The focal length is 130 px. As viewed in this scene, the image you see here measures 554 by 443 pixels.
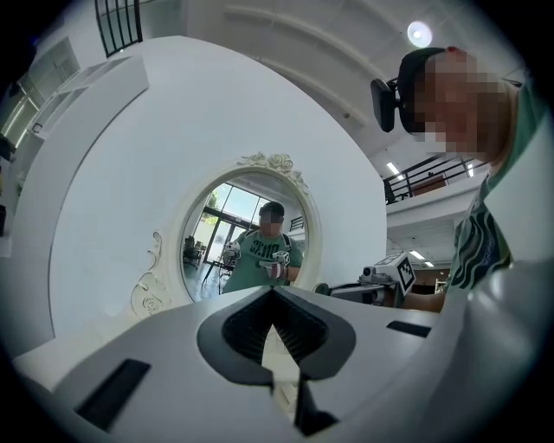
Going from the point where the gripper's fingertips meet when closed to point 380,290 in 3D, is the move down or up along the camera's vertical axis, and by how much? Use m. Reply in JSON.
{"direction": "down", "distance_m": 0.068}

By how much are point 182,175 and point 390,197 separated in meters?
4.125

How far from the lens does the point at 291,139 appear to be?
59.4 centimetres

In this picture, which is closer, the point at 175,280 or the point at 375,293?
the point at 375,293

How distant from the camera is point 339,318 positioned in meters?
0.051

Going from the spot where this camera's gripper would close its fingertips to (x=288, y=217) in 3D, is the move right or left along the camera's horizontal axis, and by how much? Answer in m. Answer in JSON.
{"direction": "right", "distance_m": 0.041}

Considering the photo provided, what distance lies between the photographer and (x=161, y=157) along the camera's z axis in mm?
363

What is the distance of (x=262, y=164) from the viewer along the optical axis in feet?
1.547

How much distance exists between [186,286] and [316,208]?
0.552m

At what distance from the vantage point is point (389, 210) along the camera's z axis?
2511 mm

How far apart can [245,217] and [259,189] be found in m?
0.127

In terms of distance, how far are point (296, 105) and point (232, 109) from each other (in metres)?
0.461

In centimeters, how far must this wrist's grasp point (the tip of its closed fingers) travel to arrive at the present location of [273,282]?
38.4

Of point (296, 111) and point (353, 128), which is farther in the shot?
point (353, 128)

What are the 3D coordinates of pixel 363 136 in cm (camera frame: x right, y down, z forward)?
(315.6, -312.9, 376.7)

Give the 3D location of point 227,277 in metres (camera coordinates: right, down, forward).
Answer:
(-0.168, 0.190, 0.410)

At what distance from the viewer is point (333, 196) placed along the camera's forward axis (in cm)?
62.3

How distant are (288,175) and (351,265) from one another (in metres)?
0.527

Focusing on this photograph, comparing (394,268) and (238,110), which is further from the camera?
(238,110)

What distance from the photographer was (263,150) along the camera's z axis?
20.09 inches

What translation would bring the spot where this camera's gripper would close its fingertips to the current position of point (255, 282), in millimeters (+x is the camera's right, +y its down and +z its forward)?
(-82, 163, 327)

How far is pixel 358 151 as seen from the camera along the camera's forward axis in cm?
88.8

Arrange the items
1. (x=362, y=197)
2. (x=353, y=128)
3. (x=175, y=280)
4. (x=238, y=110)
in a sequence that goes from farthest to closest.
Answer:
(x=353, y=128) > (x=362, y=197) > (x=238, y=110) > (x=175, y=280)

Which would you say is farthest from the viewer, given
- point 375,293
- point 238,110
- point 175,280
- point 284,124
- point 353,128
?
point 353,128

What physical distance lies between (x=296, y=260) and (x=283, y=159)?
1.317 ft

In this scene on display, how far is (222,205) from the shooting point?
444 mm

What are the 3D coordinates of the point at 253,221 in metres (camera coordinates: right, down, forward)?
(-0.088, -0.002, 0.484)
